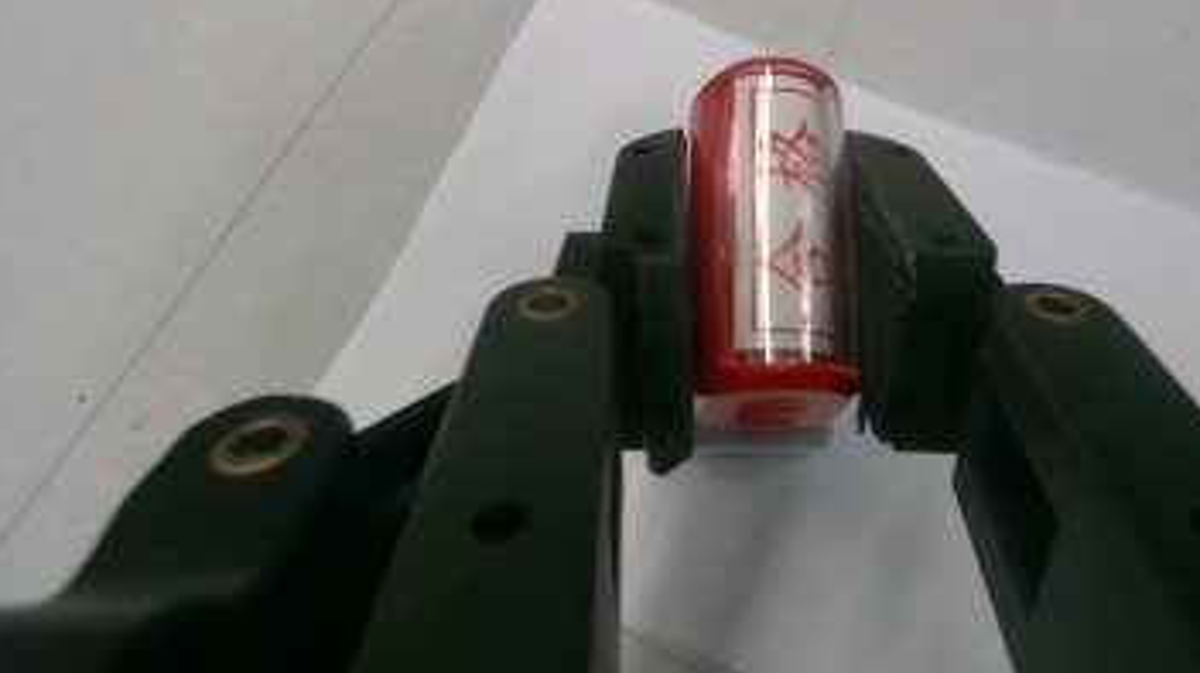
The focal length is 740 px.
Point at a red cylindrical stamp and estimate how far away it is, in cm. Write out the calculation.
Location: (767, 169)
Edge pixels: (766, 59), (778, 427)
Span in the image = √((778 - 766)² + (427 - 59)²) = 368 px
True span ≈ 5.2 cm
Distance = focal length × true span / span in the image = 740 × 5.2 / 368 = 10.5 cm
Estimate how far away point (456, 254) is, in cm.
13.5
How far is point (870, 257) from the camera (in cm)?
9.6
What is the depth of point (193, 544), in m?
0.051
